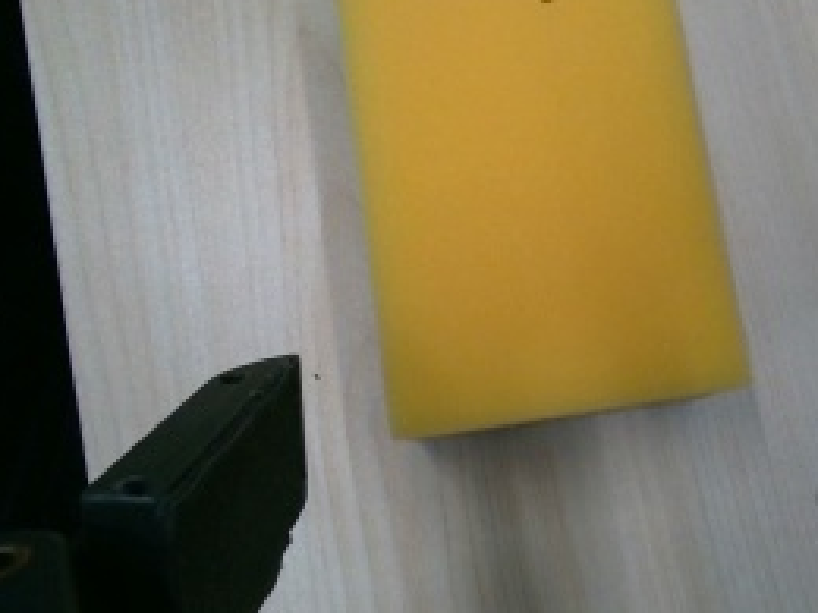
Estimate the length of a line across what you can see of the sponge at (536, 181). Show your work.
Physical span ~ 6.8 cm
Endpoints: (366, 203), (706, 161)
Span in the image = sqrt((706 - 366)**2 + (203 - 161)**2) = 343 px
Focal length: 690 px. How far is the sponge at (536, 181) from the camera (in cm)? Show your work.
Depth = focal length * physical span / span in the image = 690 * 6.8 / 343 = 13.7 cm
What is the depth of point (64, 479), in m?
0.254
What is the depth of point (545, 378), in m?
0.128
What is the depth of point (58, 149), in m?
0.168
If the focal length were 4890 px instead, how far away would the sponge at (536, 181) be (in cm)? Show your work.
Depth = focal length * physical span / span in the image = 4890 * 6.8 / 343 = 96.9 cm
